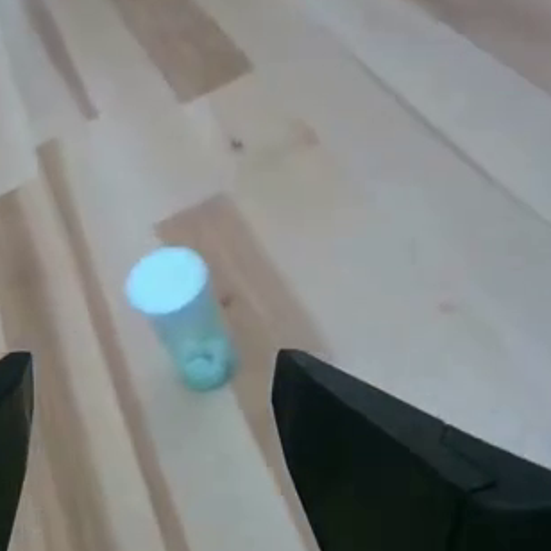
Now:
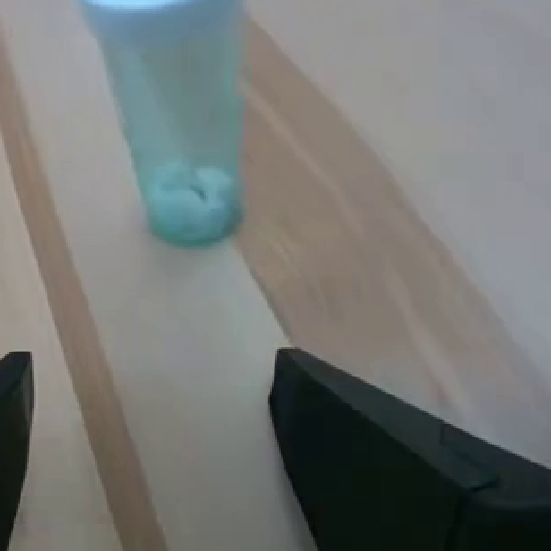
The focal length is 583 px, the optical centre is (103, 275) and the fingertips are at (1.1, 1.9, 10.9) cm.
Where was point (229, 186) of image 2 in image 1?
[224, 350]
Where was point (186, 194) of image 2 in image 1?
[200, 360]
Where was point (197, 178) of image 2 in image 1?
[205, 348]
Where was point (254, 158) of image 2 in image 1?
[241, 329]
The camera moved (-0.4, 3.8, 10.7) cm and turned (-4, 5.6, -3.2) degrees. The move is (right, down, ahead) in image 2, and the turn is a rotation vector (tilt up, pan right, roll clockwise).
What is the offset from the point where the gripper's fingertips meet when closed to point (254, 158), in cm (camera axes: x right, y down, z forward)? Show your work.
Same point in image 1: (241, 329)
Lens distortion: small
Corrected for the turn = (241, 329) rotated by (4, -5.6, 3.2) degrees = (180, 293)
Shift in y = 293 - 158 = 135 px
Pixels from centre = 293 - 275 = 18 px
Depth = (focal length * move down - pixels from centre * move ahead) / shift = (583 * 3.8 - 18 * 10.7) / 135 = (2215.4 - 192.6) / 135 = 2022.8 / 135 = 15.0 cm
Right of the camera = (x - centre x) * depth / focal length = (254 - 103) * 15.0 / 583 = 3.9 cm
Down from the camera = (y - centre y) * depth / focal length = (158 - 275) * 15.0 / 583 = -3.0 cm
Offset = (right, down, depth) - fingertips = (3.9, -3.0, 15.0) - (1.1, 1.9, 10.9) = (2.8, -4.9, 4.1) cm
Would closing now pinch that exact spot? no
